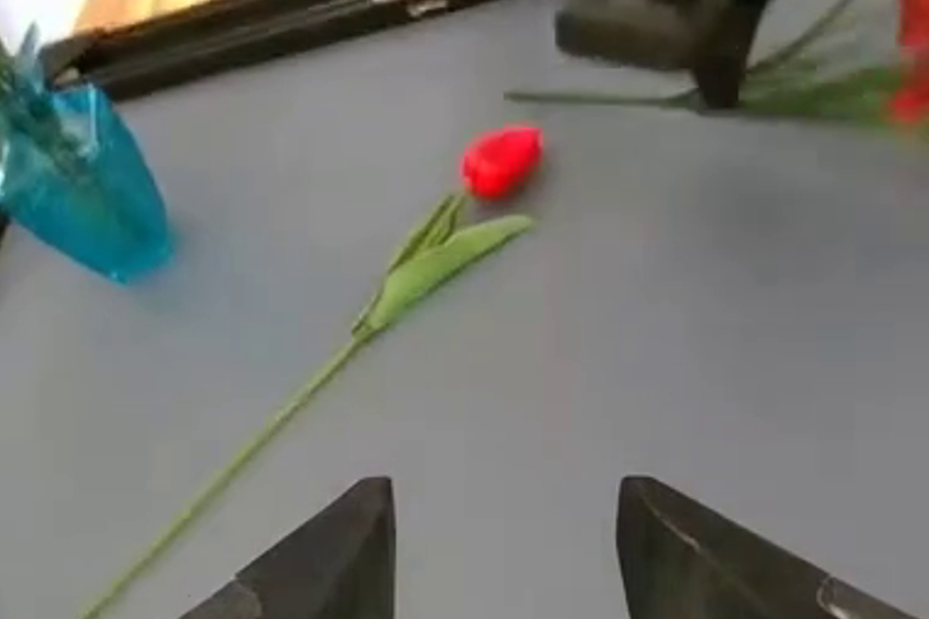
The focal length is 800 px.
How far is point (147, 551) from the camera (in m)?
0.37
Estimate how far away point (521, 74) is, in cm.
47.5
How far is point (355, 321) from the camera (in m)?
0.41
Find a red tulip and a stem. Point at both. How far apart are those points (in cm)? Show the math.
Red tulip: at (504, 152), depth ≈ 40.8 cm
Stem: at (341, 358), depth ≈ 39.5 cm
Gap across the image ≈ 13.5 cm
Depth gap = 40.8 − 39.5 = 1.3 cm
Total distance = √(gap across the image² + depth gap²) = √(13.5² + 1.3²) = 13.6 cm
